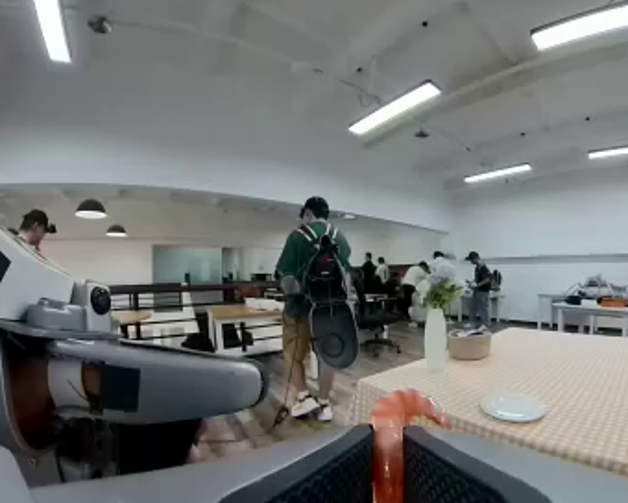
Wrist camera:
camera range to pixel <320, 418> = 6.4 ft
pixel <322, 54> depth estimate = 9.8 ft
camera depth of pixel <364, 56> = 9.7 ft
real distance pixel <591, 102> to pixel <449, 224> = 12.6 ft
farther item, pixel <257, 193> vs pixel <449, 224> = pixel <449, 224>
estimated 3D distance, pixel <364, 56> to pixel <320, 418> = 12.2 ft
